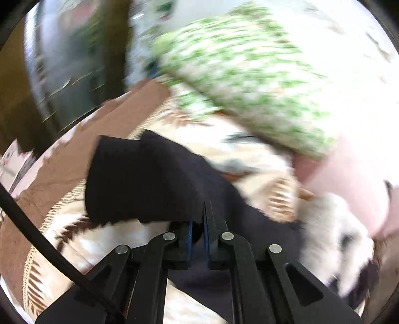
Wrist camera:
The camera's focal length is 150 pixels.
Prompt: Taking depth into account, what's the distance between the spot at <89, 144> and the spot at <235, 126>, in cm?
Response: ~35.3 centimetres

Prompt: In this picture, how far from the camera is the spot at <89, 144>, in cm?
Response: The spot at <89, 144> sits about 25.8 centimetres away.

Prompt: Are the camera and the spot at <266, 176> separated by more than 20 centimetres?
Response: Yes.

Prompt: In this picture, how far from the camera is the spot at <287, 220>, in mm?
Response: Roughly 298 millimetres.

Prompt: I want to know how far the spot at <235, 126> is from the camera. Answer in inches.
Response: 15.1 inches from the camera.

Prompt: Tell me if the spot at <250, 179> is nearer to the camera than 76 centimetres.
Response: Yes.

